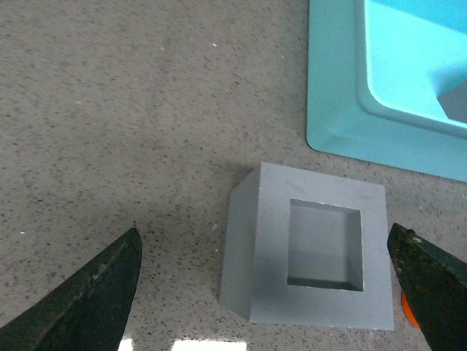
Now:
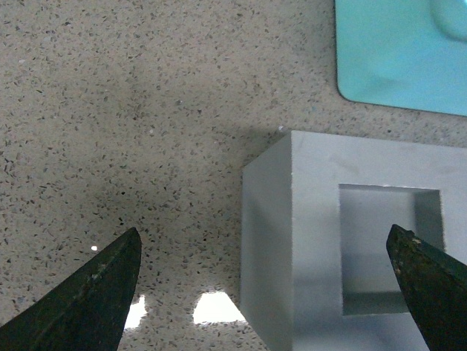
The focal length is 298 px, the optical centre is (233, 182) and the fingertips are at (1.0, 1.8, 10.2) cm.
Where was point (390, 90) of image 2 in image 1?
[346, 148]
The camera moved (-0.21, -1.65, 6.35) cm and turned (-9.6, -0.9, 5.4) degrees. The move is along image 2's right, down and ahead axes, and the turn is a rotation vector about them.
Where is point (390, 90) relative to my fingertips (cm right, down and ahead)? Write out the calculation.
In image 1: (346, 148)
Lens distortion: small
Without the rotation = (346, 148) rotated by (9.6, 0.9, -5.4) degrees = (349, 84)
Parallax in x = 349 - 390 = -41 px
Pixels from centre = 349 - 233 = 116 px
Depth = (focal length * move right - pixels from centre * move ahead) / parallax = (298 * (-0.21) - 116 * 6.35) / (-41) = (-62.58 - 736.6) / (-41) = -799.18 / (-41) = 19.5 cm
Right of the camera = (x - centre x) * depth / focal length = (390 - 233) * 19.5 / 298 = 10.3 cm
Down from the camera = (y - centre y) * depth / focal length = (90 - 182) * 19.5 / 298 = -6.0 cm
Offset = (right, down, depth) - fingertips = (10.3, -6.0, 19.5) - (1.0, 1.8, 10.2) = (9.3, -7.8, 9.3) cm
Is that point where the fingertips would close? no
